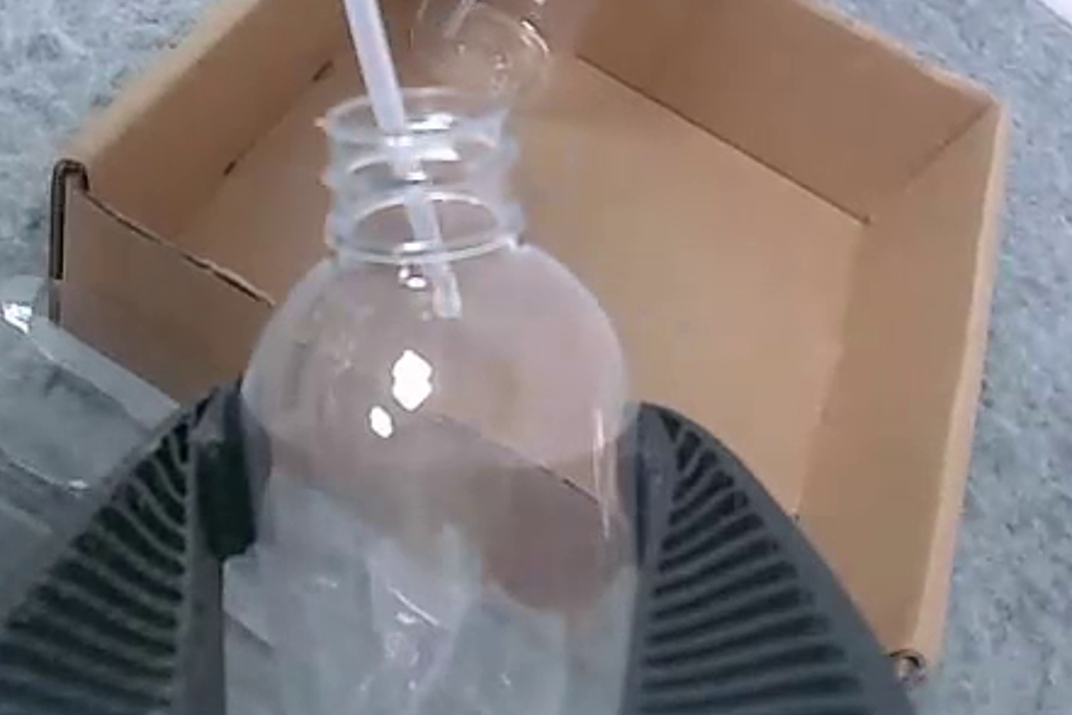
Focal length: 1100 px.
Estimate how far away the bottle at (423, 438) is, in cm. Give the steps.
Physical size ≈ 4.2 cm
Edge pixels: (249, 441), (621, 435)
Size in the image = √((621 - 249)² + (441 - 435)²) = 372 px
Depth = focal length · physical size / size in the image = 1100 · 4.2 / 372 = 12.4 cm
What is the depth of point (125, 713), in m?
0.083
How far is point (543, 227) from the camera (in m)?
0.298
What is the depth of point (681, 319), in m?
0.293
